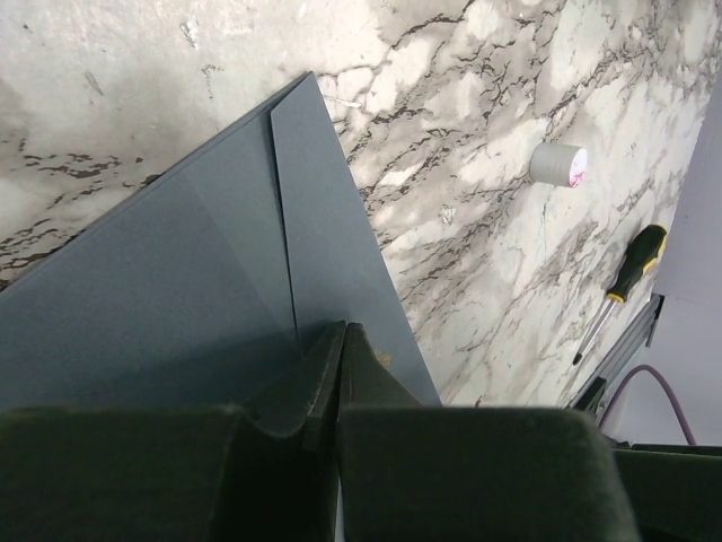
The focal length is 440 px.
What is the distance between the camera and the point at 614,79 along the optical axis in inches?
10.61

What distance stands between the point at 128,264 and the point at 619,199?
0.375 metres

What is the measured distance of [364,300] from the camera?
0.158m

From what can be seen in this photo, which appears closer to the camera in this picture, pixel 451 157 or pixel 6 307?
pixel 6 307

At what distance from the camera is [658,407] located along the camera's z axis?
705mm

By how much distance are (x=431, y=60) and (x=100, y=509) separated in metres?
0.152

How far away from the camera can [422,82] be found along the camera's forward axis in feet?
0.482

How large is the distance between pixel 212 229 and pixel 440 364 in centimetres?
14.6

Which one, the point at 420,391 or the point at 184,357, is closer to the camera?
the point at 184,357

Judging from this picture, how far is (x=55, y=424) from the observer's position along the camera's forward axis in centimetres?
3.3

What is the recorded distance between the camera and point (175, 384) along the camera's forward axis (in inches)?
4.41

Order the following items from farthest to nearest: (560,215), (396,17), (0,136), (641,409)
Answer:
(641,409), (560,215), (396,17), (0,136)

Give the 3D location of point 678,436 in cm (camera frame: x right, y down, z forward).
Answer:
(50.2, 25.6, 69.9)

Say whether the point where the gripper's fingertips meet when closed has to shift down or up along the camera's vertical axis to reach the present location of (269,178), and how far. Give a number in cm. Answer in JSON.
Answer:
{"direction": "up", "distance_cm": 4.4}

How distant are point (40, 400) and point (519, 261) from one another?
225 mm

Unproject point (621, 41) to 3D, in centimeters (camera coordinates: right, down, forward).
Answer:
(15.1, -13.9, 25.8)

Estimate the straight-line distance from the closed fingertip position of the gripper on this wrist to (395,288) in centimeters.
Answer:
3.3

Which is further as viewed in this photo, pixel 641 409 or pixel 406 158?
pixel 641 409

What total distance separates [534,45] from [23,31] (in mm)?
185

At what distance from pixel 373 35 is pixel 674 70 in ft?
1.161

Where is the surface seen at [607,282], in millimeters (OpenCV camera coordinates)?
(228, 6, 412)

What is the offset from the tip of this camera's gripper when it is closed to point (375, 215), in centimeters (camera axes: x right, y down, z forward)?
(1.0, -4.0, 0.1)

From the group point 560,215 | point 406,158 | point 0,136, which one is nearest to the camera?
point 0,136

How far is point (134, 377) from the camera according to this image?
0.339 feet

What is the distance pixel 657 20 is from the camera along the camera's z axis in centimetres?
29.2

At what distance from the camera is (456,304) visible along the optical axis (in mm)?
212

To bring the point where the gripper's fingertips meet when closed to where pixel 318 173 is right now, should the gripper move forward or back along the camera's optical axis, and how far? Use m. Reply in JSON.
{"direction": "back", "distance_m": 0.024}
